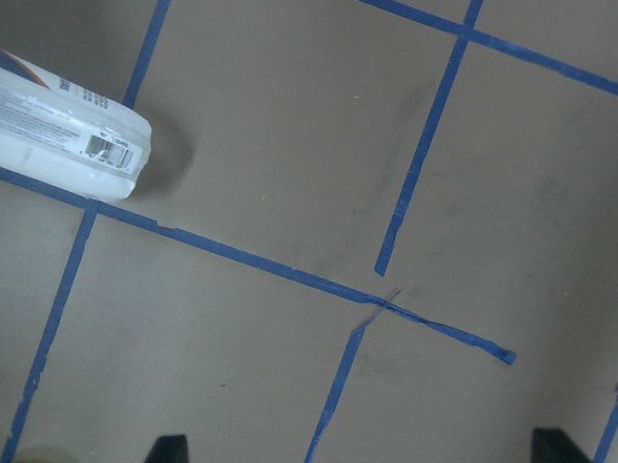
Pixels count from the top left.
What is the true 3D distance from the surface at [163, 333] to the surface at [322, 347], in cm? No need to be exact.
13 centimetres
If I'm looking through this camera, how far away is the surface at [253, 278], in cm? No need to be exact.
47 centimetres
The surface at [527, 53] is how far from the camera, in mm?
467 millimetres
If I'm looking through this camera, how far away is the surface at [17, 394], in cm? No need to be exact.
47 centimetres
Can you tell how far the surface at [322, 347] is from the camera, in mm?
472 millimetres
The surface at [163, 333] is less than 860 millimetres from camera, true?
yep
